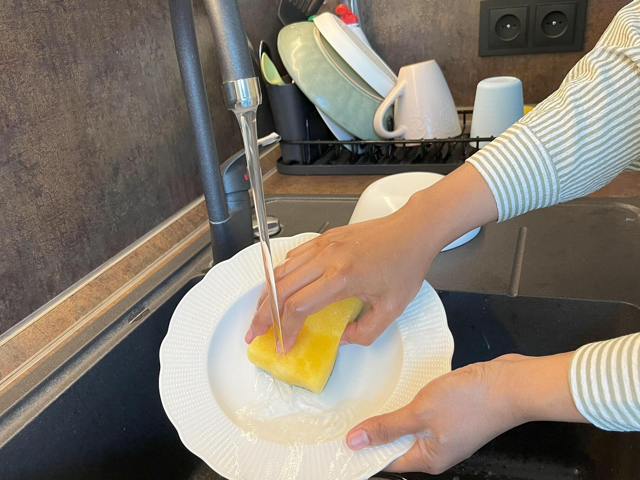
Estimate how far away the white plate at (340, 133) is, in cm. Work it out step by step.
Edges: (316, 108), (364, 151)
Physical span ≈ 13.0 cm
Span in pixels = sqrt((364 - 316)^2 + (151 - 108)^2) = 64 px
Focal length ≈ 560 px
Depth = focal length * physical span / span in pixels = 560 * 13.0 / 64 = 113.8 cm
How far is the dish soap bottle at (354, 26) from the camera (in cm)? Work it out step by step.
Edges: (335, 10), (370, 46)
Physical span ≈ 10.8 cm
Span in pixels = sqrt((370 - 335)^2 + (46 - 10)^2) = 50 px
Depth = focal length * physical span / span in pixels = 560 * 10.8 / 50 = 121.0 cm
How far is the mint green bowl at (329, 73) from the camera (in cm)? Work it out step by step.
Edges: (279, 33), (378, 138)
Physical span ≈ 27.4 cm
Span in pixels = sqrt((378 - 279)^2 + (138 - 33)^2) = 144 px
Depth = focal length * physical span / span in pixels = 560 * 27.4 / 144 = 106.6 cm
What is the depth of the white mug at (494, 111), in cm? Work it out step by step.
Edges: (497, 76), (497, 136)
Physical span ≈ 10.9 cm
Span in pixels = 136 - 76 = 60 px
Depth = focal length * physical span / span in pixels = 560 * 10.9 / 60 = 101.7 cm
